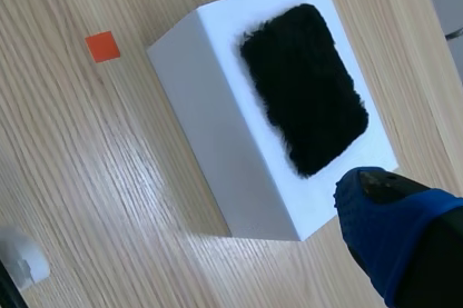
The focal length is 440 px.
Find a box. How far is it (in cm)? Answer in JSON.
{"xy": [266, 202], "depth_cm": 27.7}
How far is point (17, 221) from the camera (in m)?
0.265
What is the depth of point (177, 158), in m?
0.319
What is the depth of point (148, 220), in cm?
30.5
